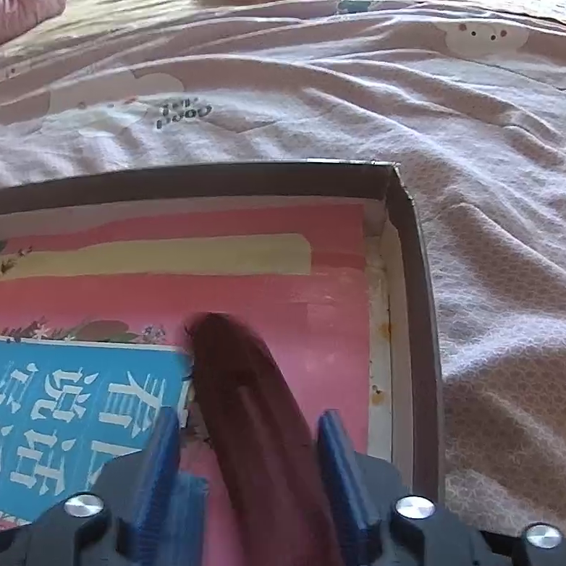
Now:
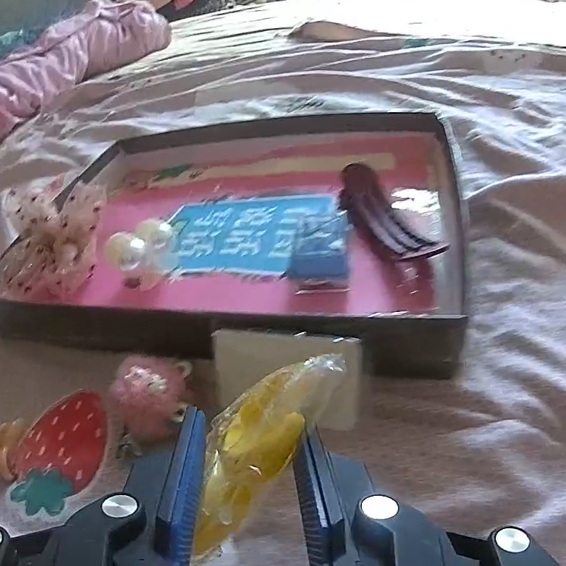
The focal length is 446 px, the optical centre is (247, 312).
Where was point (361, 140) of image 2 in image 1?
[256, 209]
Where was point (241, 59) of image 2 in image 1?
[122, 35]
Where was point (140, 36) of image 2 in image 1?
[30, 4]
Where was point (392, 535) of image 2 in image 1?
on the gripper
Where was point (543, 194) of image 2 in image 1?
out of view
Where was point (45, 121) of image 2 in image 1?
out of view
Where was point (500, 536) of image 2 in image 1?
on the gripper
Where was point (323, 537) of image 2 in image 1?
on the gripper
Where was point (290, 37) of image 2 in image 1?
out of view
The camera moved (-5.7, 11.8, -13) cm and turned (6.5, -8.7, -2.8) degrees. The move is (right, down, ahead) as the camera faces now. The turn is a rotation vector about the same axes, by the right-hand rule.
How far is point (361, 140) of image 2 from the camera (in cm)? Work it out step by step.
In image 1: (256, 209)
Lens distortion: too large to triangulate
Estimated depth ≈ 33.7 cm
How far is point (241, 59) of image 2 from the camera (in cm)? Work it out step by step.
In image 1: (122, 35)
Lens distortion: too large to triangulate
Estimated depth ≈ 64.7 cm
